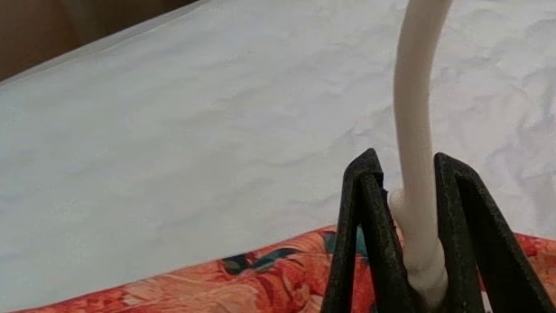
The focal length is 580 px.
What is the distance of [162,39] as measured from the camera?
2.723 ft

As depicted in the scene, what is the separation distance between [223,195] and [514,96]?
15.11 inches

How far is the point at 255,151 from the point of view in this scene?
694 mm

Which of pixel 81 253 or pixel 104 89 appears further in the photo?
pixel 104 89

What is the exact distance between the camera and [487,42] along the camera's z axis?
2.543 ft

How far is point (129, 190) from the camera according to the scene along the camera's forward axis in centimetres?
67.1

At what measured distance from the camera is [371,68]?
766 mm

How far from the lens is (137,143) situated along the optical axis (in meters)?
0.713

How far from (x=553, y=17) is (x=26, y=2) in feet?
3.985

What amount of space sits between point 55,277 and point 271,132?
0.279 m

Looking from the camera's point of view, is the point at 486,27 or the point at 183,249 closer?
the point at 183,249

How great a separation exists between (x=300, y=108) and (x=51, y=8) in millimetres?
1024

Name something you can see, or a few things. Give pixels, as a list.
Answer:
- hanger [421,94]

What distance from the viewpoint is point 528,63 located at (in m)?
0.745

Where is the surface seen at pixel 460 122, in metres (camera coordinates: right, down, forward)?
(0.227, -0.043, 0.695)

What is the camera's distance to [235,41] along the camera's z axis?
0.819 metres

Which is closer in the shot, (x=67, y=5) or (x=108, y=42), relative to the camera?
(x=108, y=42)

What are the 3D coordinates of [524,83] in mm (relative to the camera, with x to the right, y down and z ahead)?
(324, -97, 726)
